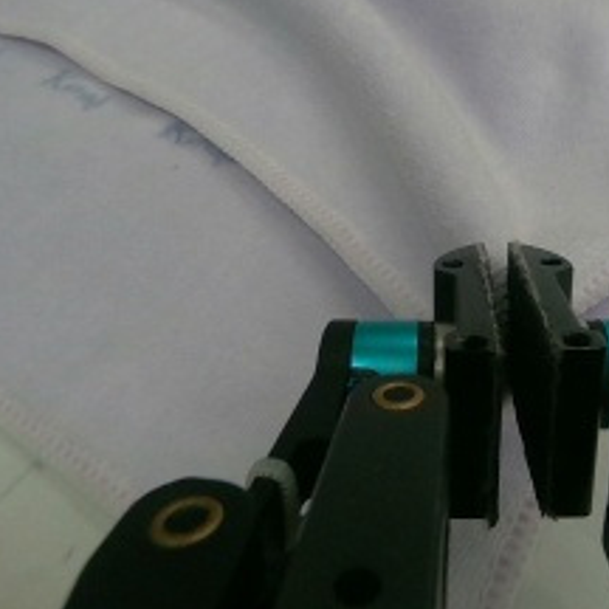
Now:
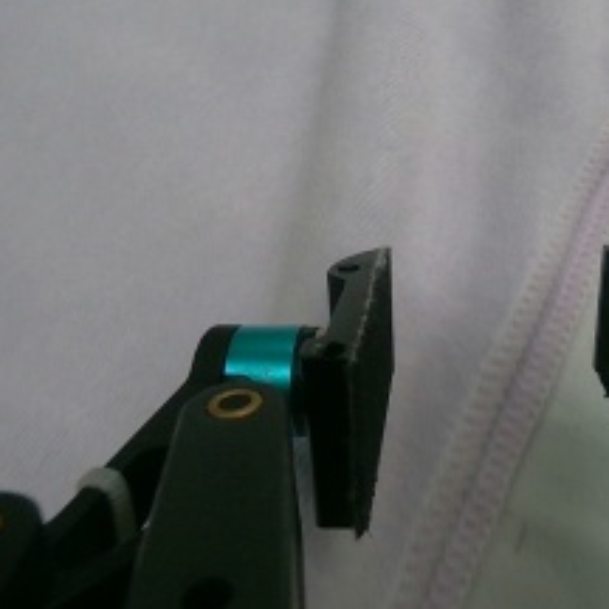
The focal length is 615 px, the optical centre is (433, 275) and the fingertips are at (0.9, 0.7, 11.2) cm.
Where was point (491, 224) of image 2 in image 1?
[592, 213]
